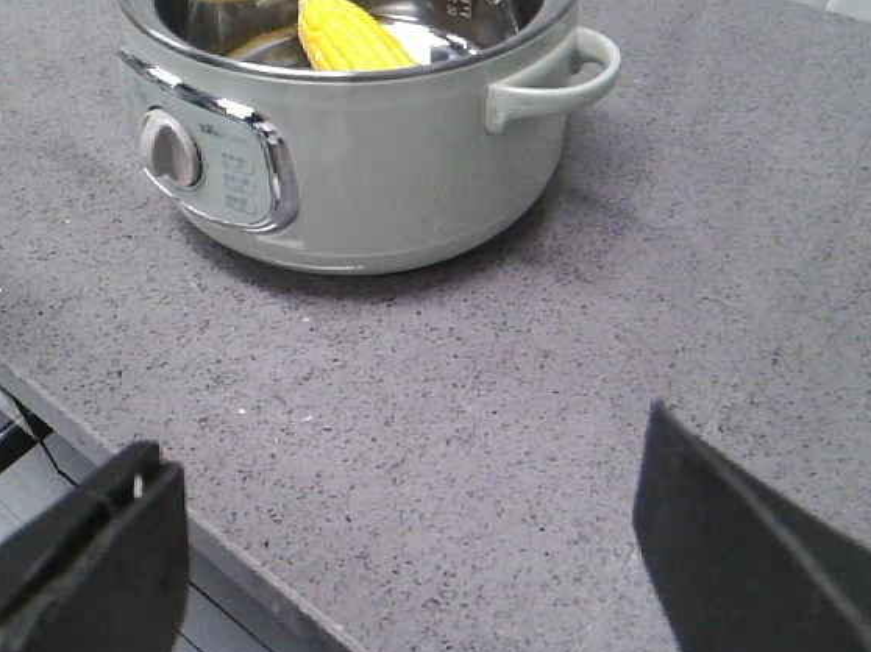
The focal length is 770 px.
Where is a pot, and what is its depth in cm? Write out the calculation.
Pixel: (314, 172)
Endpoints: (125, 98), (597, 98)
Span in pixels = 597 − 125 = 472 px
True span ≈ 22.8 cm
Depth = focal length × true span ÷ span in pixels = 770 × 22.8 ÷ 472 = 37.2 cm
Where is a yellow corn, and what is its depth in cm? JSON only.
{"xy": [342, 39], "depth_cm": 42.7}
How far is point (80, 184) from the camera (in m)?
0.48
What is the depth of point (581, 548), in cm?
31.6
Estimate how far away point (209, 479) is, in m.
0.34
